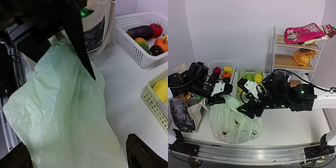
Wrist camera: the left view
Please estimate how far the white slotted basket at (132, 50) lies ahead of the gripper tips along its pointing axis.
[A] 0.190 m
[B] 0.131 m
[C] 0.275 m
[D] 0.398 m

[D]

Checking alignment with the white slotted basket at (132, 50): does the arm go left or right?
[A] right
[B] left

[A]

